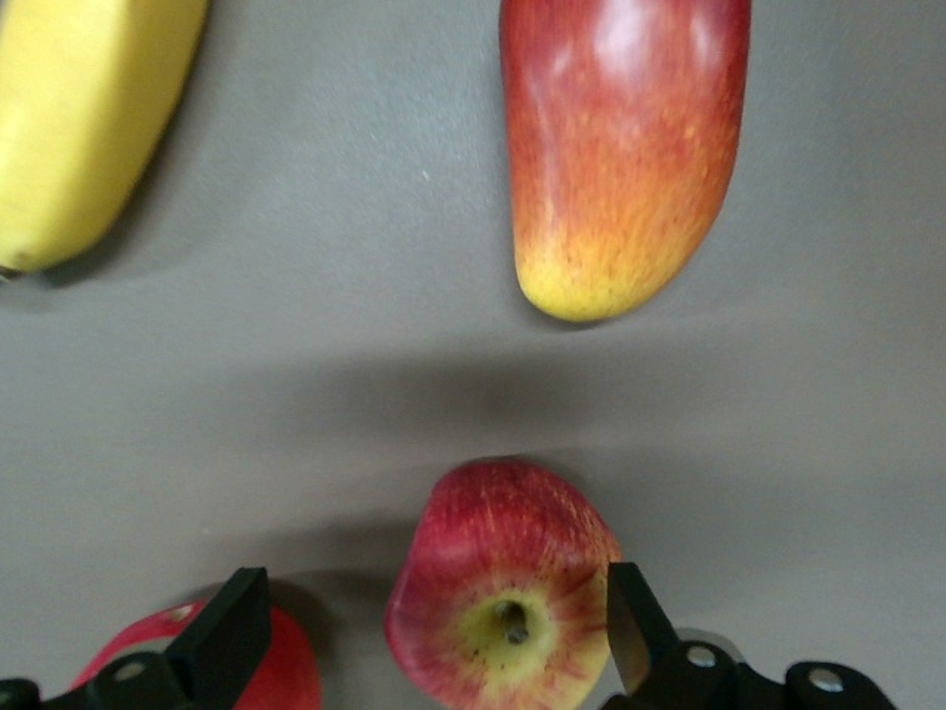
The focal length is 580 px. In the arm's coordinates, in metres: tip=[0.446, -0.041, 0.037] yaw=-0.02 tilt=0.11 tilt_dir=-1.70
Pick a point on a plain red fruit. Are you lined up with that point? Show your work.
Plain red fruit: pixel (287, 676)
Where the gripper would land: (441, 578)
Gap right in the image ≈ -0.051 m
Gap up in the image ≈ -0.040 m
Image right, in the arm's axes = (cos(yaw), sin(yaw)) = (cos(-0.02), sin(-0.02)) = (1.000, -0.020)
Image up, in the arm's axes = (-sin(yaw), cos(yaw)) = (0.020, 1.000)
Move = gap right · image right + gap up · image up = -0.051 · (1.000, -0.020) + (-0.040) · (0.020, 1.000) = (-0.052, -0.039) m
Target = tip + move = (0.446, -0.041) + (-0.052, -0.039) = (0.394, -0.080) m
Distance to move = √((-0.052)² + (-0.039)²) = 0.065 m
Lined up (within 0.02 m)? 0.065 ≥ 0.02, so no
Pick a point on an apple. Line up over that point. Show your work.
Apple: pixel (503, 590)
Where the gripper would land: (441, 578)
Gap right in the image ≈ 0.018 m
Gap up in the image ≈ 0.003 m
Image right, in the arm's axes = (cos(yaw), sin(yaw)) = (cos(-0.02), sin(-0.02)) = (1.000, -0.020)
Image up, in the arm's axes = (-sin(yaw), cos(yaw)) = (0.020, 1.000)
Move = gap right · image right + gap up · image up = 0.018 · (1.000, -0.020) + 0.003 · (0.020, 1.000) = (0.018, 0.003) m
Target = tip + move = (0.446, -0.041) + (0.018, 0.003) = (0.464, -0.038) m
Distance to move = √(0.018² + 0.003²) = 0.018 m
Lined up before moving (within 0.02 m)? 0.018 < 0.02, so yes
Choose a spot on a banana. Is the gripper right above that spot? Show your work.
Banana: pixel (82, 124)
Where the gripper would land: (441, 578)
Gap right in the image ≈ -0.094 m
Gap up in the image ≈ 0.127 m
Image right, in the arm's axes = (cos(yaw), sin(yaw)) = (cos(-0.02), sin(-0.02)) = (1.000, -0.020)
Image up, in the arm's axes = (-sin(yaw), cos(yaw)) = (0.020, 1.000)
Move = gap right · image right + gap up · image up = -0.094 · (1.000, -0.020) + 0.127 · (0.020, 1.000) = (-0.091, 0.129) m
Target = tip + move = (0.446, -0.041) + (-0.091, 0.129) = (0.355, 0.088) m
Distance to move = √((-0.091)² + 0.129²) = 0.158 m
Lined up (within 0.02 m)? 0.158 ≥ 0.02, so no
